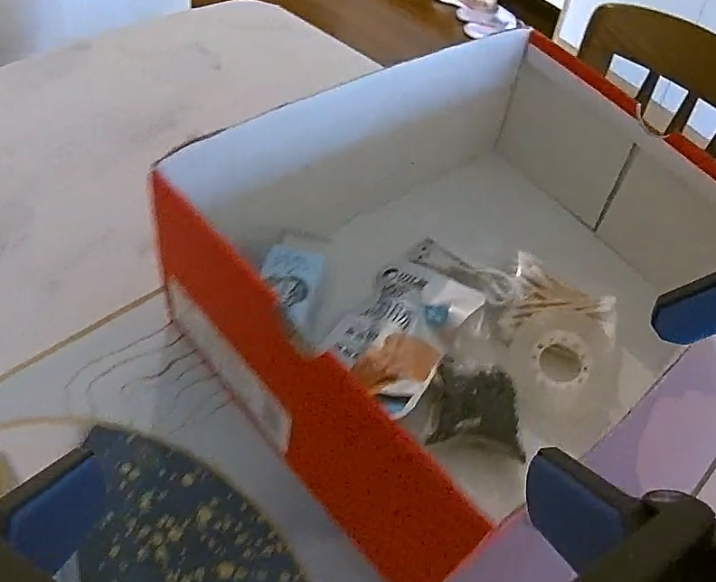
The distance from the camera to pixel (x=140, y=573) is 27.1 cm.
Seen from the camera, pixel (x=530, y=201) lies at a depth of 45.9 cm.
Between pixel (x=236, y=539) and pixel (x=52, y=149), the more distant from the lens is pixel (x=52, y=149).
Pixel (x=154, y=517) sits 29.0 cm from the camera.
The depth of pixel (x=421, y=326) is 35.7 cm.
